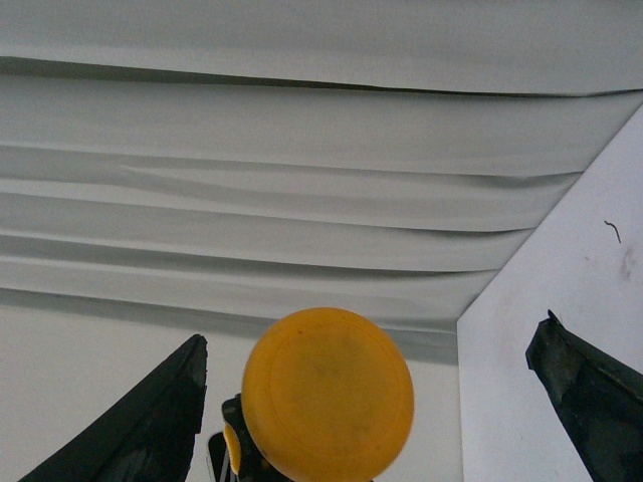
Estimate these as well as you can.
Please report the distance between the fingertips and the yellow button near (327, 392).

24 mm.

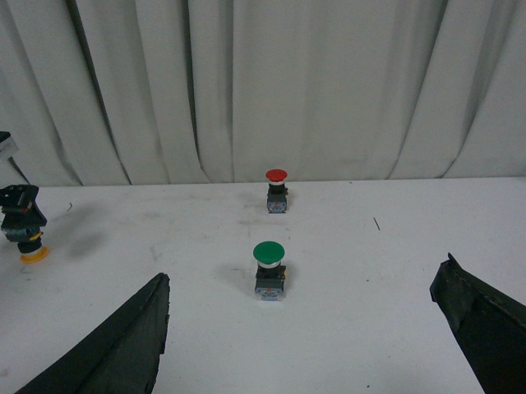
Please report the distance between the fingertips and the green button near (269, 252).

298 mm.

